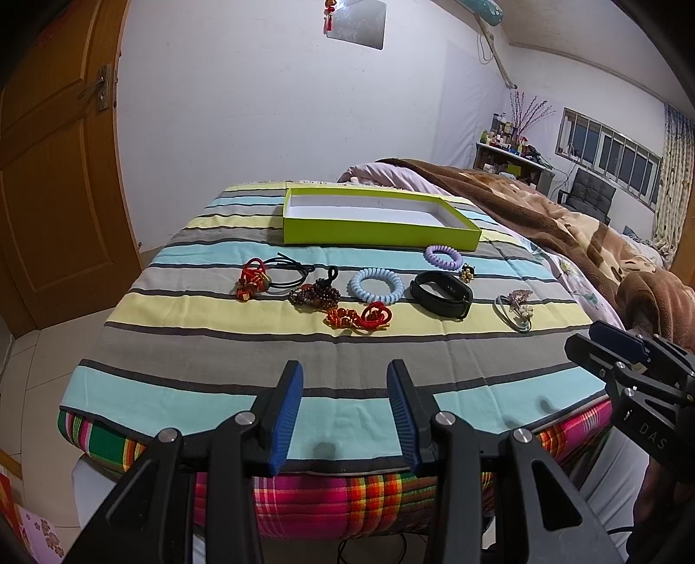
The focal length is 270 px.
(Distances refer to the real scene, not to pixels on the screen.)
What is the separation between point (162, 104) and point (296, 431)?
1.37m

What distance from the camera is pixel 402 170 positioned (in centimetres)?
76.6

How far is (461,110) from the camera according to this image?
5.393ft

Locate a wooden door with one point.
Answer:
(52, 174)

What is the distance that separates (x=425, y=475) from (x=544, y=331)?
10.09 inches

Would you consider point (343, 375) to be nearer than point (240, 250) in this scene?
Yes

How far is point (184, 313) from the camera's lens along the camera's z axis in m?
0.21

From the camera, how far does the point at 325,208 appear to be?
0.43 meters

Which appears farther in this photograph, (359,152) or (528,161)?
(528,161)

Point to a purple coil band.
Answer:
[443, 257]

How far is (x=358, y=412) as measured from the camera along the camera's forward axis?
0.15 meters

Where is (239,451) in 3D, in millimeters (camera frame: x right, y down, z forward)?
(-29, 43, 62)

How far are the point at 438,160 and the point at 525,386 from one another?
84.60 inches

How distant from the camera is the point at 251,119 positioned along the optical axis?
103.6 centimetres

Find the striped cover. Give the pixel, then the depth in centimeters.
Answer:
(217, 347), 18.4 centimeters

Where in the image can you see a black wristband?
(441, 295)

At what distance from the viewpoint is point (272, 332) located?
204mm

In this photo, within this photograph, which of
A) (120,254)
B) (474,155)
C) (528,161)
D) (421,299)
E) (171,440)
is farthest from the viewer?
(474,155)

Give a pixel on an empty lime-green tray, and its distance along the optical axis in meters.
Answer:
[378,230], 0.320 meters

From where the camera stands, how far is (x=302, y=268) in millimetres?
276

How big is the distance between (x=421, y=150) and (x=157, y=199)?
1749 mm

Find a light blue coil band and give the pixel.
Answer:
[375,284]

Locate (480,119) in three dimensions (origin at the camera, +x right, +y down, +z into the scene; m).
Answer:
(1.267, -1.644, 1.804)
